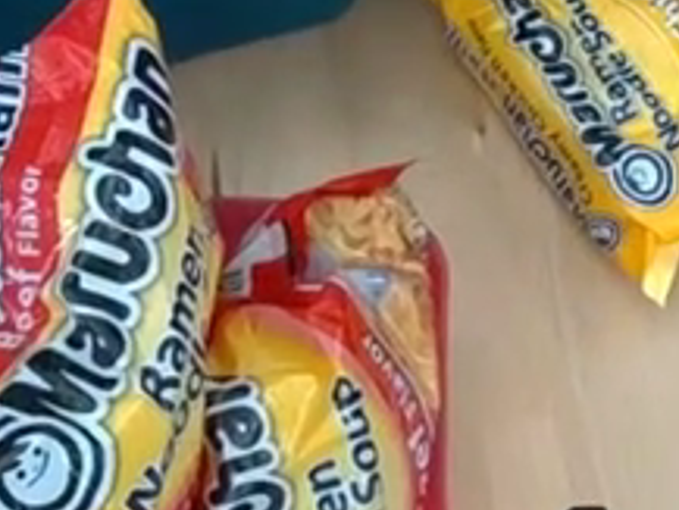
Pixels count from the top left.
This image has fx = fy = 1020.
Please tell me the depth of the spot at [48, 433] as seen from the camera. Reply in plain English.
The distance between the lens and the spot at [48, 433] is 0.164 metres.
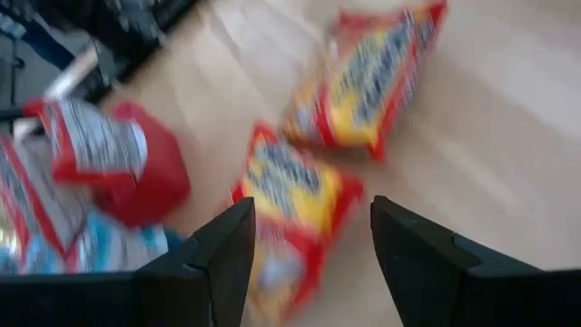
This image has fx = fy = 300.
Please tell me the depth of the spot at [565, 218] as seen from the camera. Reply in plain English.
The distance between the lens and the spot at [565, 218] is 0.177 metres.
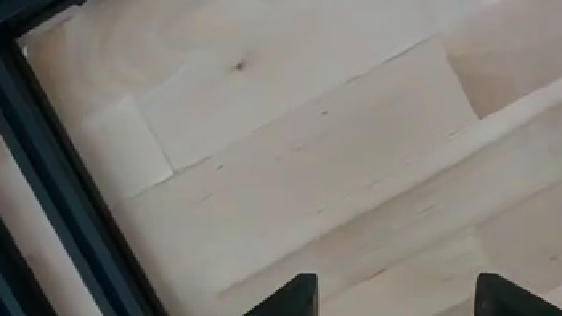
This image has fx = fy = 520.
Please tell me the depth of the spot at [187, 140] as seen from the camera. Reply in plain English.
The distance between the lens and the spot at [187, 140] is 0.276 metres.
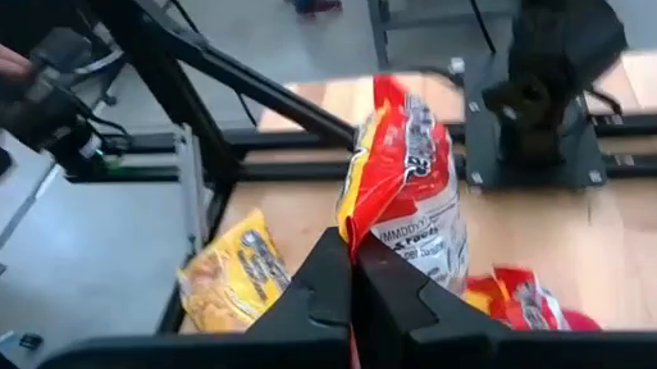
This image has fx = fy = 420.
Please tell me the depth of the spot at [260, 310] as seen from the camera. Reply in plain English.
The distance between the lens and the spot at [260, 310] is 0.389 metres.
